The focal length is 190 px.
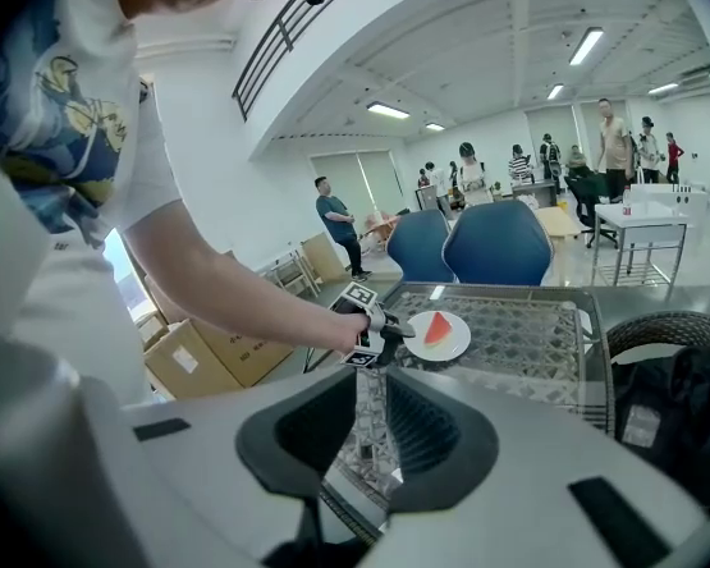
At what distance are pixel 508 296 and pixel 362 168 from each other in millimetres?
4912

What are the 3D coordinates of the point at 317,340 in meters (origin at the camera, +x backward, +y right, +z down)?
(-0.303, -0.060, 0.091)

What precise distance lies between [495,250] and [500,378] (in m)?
0.56

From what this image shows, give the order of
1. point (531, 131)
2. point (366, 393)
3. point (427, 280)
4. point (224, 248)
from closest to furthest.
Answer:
point (366, 393), point (427, 280), point (224, 248), point (531, 131)

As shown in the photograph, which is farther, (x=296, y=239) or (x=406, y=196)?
(x=406, y=196)

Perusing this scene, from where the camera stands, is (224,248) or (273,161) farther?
(273,161)

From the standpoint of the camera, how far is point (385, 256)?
151.65 inches

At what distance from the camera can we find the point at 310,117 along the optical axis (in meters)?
2.45

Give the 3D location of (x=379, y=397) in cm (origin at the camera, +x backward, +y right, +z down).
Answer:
(-35.6, 4.5, 22.7)

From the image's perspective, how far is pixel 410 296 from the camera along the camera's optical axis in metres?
0.64

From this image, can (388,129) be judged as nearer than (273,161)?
No

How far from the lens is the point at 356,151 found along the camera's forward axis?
407.1cm

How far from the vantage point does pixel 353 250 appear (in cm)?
272.2

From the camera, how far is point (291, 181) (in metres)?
3.12

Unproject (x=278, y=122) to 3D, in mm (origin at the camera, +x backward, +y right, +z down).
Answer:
(-1903, -996, -1973)

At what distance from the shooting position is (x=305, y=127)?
2750mm

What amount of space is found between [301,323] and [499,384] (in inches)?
13.65

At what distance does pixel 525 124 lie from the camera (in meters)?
2.89

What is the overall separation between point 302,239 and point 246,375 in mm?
2438

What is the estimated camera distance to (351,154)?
160.69 inches

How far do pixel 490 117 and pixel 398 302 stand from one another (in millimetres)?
6168

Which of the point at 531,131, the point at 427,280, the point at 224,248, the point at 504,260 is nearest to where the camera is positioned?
the point at 504,260

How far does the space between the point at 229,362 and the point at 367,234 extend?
3761 mm
